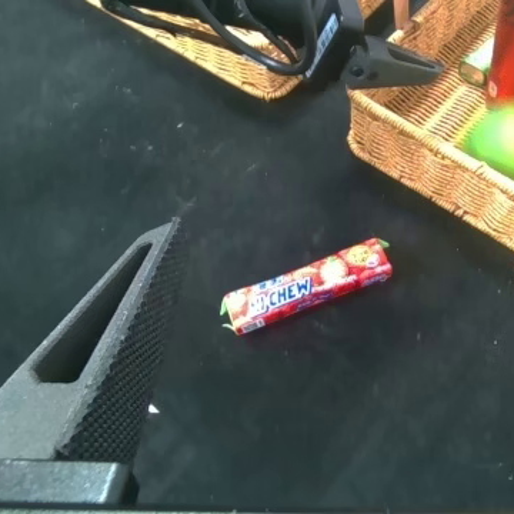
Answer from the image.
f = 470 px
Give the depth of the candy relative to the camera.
roughly 13.4 inches

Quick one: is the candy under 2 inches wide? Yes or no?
yes

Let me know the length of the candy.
roughly 4.9 inches

